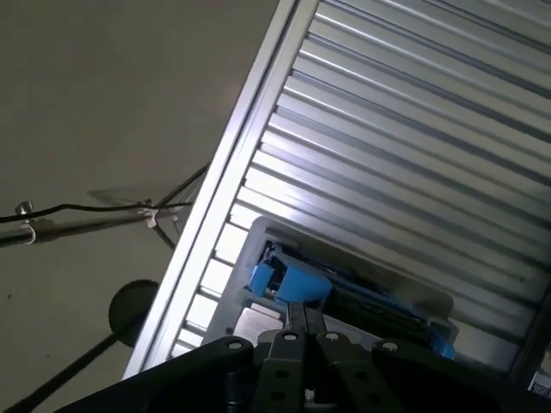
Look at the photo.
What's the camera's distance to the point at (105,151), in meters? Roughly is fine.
1.15
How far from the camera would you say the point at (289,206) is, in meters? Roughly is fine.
0.34
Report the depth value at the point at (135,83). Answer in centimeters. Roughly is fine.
115
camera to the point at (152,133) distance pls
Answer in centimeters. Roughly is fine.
115
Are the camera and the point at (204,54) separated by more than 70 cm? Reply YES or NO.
YES
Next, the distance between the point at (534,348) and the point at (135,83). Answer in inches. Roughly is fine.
49
